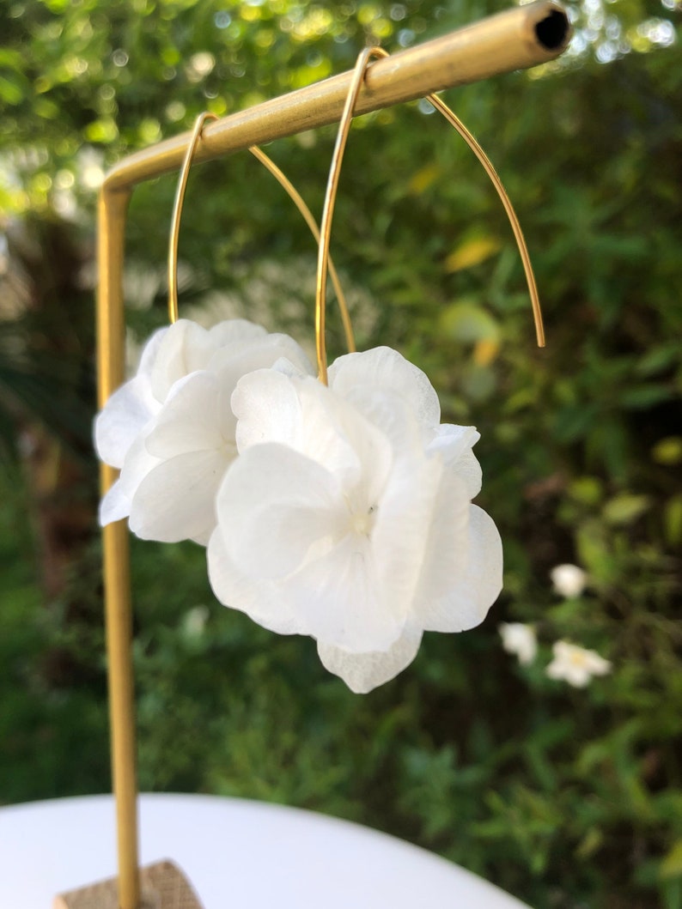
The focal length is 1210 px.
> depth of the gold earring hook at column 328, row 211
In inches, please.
6.6
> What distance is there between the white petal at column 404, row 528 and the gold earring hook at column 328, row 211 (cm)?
4.5
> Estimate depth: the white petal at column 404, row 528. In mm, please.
161
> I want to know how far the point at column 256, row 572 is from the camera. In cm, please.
16.8
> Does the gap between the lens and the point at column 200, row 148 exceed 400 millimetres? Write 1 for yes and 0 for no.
0
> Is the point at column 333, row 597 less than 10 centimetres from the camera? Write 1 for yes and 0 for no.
0
